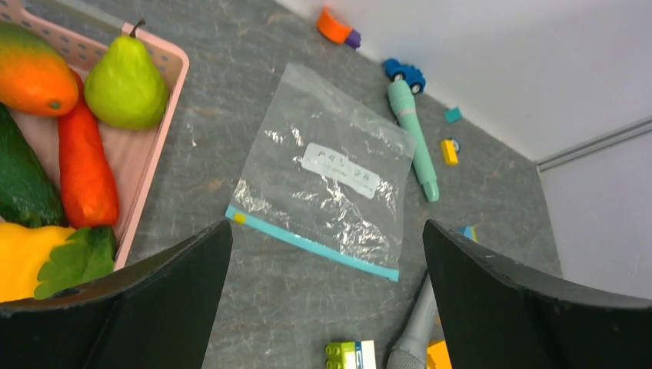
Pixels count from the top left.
Looking at this photo directly, which side of the picture is the green pear on, left or right?
A. left
B. right
=> A.
If the photo were rotated a quarter turn clockwise, would the green pear end up nearer the bottom or top?
A. bottom
B. top
=> B.
In a selfie-style mirrored version of this photo, is the orange mango on the left side?
A. no
B. yes
=> A.
